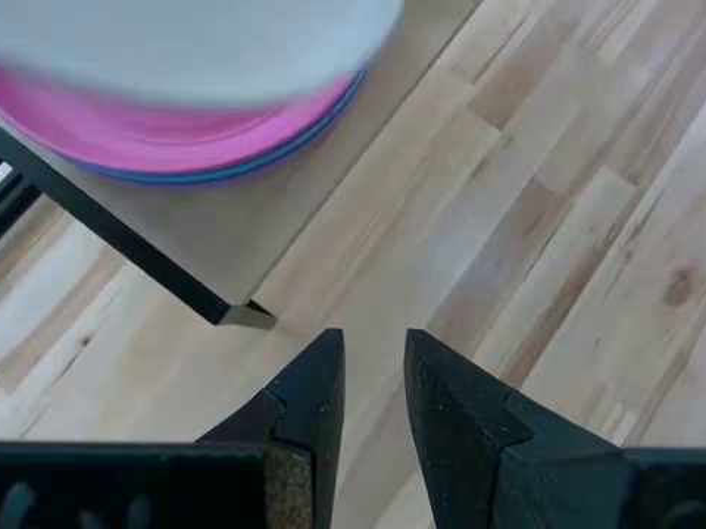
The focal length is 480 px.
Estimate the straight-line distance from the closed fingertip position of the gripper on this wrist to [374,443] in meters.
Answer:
0.280

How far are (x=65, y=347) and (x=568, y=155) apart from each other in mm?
450

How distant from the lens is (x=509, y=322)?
0.390 metres

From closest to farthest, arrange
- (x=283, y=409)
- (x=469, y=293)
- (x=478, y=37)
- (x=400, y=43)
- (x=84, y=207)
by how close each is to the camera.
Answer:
1. (x=283, y=409)
2. (x=84, y=207)
3. (x=400, y=43)
4. (x=469, y=293)
5. (x=478, y=37)

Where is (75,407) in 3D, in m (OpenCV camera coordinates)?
(-0.212, 0.110, 0.354)

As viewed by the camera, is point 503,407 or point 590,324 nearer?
point 503,407

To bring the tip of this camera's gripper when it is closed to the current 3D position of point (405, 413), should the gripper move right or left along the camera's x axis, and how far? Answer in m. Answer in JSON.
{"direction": "right", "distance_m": 0.034}

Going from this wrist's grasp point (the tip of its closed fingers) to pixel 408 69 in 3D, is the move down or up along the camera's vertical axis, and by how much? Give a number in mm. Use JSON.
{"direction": "up", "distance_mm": 128}

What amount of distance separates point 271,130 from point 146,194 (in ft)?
0.248

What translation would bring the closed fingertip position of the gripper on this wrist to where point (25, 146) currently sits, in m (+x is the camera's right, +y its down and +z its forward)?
(-0.163, -0.077, 0.111)

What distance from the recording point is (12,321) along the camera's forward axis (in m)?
0.363

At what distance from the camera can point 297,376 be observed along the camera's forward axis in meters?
0.078

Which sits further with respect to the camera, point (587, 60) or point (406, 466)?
point (587, 60)

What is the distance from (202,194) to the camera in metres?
0.242

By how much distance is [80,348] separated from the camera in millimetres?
363

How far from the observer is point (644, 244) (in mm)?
411

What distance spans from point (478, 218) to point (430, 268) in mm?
61

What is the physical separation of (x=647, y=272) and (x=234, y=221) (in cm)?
35.1

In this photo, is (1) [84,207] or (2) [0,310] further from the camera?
(2) [0,310]

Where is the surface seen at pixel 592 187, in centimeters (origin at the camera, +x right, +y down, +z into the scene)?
(20.7, -6.7, 42.0)

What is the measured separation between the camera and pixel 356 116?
25.8 cm

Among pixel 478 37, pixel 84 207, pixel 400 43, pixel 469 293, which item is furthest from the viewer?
pixel 478 37

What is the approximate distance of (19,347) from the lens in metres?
0.360

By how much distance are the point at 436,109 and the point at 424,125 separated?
0.064 ft

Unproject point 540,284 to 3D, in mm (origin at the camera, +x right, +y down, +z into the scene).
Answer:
(155, 16, 399)

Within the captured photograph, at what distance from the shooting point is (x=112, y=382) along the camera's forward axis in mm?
359

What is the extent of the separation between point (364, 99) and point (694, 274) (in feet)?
1.098
